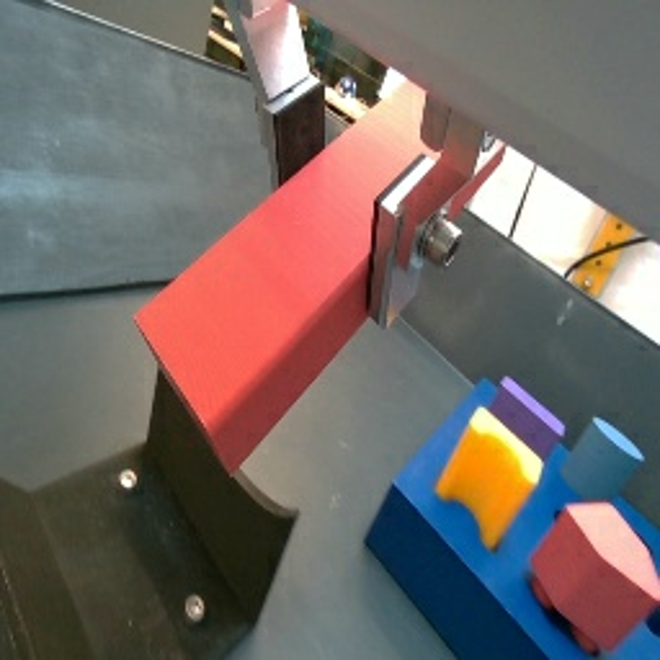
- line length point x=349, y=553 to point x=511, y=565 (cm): 11.1
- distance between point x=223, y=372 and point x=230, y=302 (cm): 1.6
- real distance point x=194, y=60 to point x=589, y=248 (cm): 54.7
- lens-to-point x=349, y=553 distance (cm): 29.2
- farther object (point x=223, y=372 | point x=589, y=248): point x=589, y=248
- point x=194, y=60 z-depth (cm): 49.2
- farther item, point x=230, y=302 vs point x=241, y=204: point x=241, y=204
